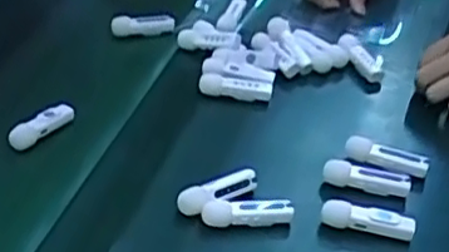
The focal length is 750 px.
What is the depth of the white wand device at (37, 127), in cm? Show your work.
Endpoints: (9, 145), (70, 105)
Physical size ~ 6.3 cm
Size in pixels = sqrt((70 - 9)**2 + (145 - 105)**2) = 73 px
Depth = focal length * physical size / size in pixels = 750 * 6.3 / 73 = 64.7 cm
